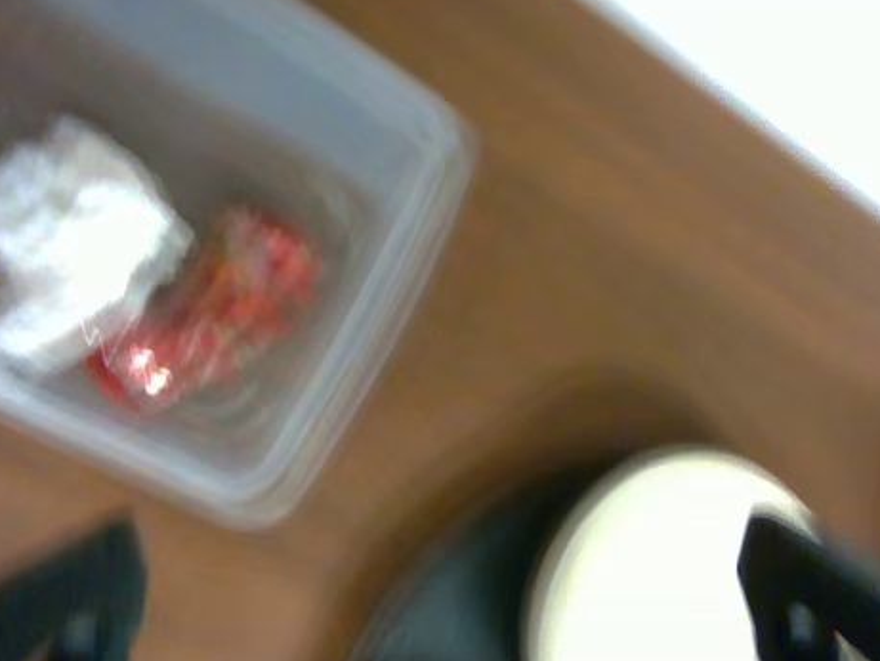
Measured across, the red snack wrapper located at (230,304) comes to 0.052 metres.
The estimated length of the red snack wrapper located at (230,304) is 0.122 metres.
